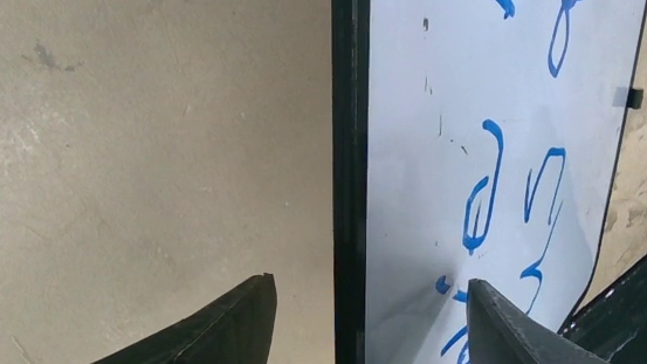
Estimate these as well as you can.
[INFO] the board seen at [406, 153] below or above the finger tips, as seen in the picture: above
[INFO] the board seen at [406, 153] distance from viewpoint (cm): 12
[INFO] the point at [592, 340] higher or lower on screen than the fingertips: lower
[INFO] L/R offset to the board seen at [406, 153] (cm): right: 1
